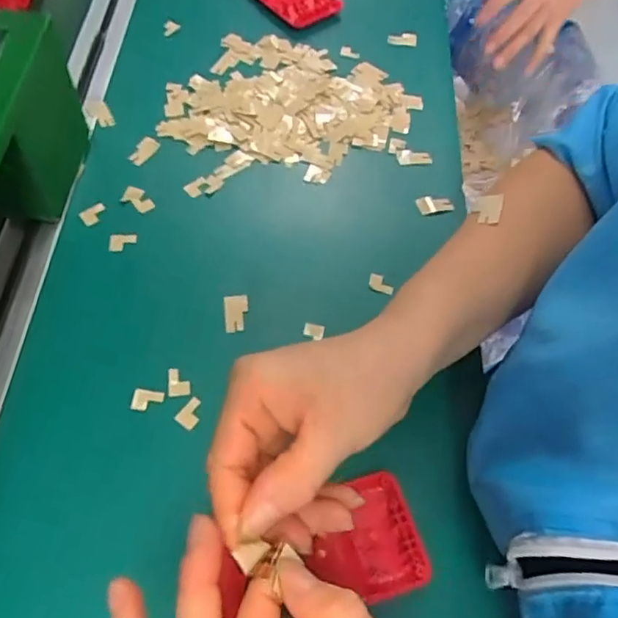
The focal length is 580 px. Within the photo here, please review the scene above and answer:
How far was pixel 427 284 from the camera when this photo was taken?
298 millimetres

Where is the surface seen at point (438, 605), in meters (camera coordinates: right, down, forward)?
(0.076, 0.176, 0.350)

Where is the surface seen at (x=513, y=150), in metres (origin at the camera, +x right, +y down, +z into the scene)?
(0.267, -0.209, 0.762)

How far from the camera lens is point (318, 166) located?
1.519 ft

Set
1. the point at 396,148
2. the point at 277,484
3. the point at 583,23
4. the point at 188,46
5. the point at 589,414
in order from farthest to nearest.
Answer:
the point at 583,23 > the point at 188,46 > the point at 396,148 > the point at 589,414 > the point at 277,484

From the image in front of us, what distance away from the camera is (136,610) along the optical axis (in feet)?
0.70

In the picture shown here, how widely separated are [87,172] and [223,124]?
11.6 cm

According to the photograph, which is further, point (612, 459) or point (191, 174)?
point (191, 174)

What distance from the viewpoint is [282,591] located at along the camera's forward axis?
0.661 feet

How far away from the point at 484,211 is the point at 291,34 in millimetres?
310

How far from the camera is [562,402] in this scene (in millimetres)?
266

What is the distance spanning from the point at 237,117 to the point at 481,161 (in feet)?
1.37

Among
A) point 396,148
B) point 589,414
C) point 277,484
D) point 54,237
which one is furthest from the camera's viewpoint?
point 396,148

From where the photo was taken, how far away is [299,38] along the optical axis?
532 mm

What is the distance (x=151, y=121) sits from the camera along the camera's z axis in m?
0.47

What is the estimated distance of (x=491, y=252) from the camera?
305 mm

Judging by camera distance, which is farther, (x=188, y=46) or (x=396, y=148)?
(x=188, y=46)

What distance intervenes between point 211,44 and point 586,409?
44.6 centimetres

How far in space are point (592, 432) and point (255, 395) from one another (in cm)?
14.4

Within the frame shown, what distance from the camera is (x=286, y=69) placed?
51.0cm

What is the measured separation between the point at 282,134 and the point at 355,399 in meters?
0.29

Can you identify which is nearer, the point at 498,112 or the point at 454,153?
the point at 454,153

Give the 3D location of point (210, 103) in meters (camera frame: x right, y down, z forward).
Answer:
(-0.084, -0.174, 0.479)
